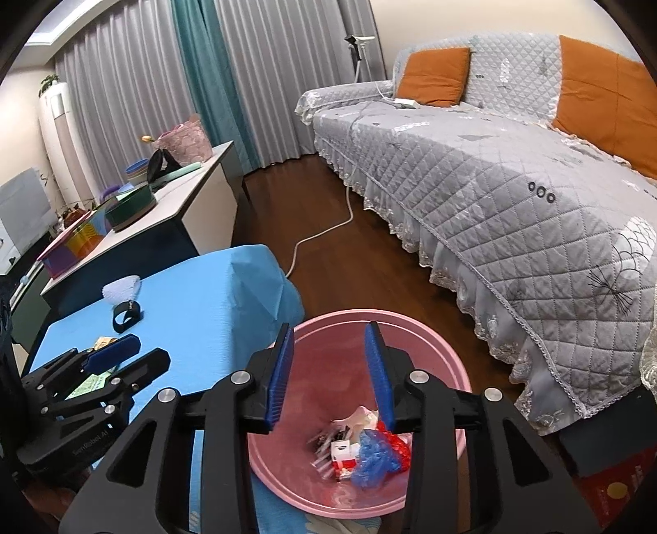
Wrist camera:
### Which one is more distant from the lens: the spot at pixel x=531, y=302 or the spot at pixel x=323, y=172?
The spot at pixel x=323, y=172 lies farther out.

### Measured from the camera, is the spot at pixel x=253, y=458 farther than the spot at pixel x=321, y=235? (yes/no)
no

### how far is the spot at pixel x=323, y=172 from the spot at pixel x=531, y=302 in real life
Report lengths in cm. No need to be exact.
Estimated: 158 cm.

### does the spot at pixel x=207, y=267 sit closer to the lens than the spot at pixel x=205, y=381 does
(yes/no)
no

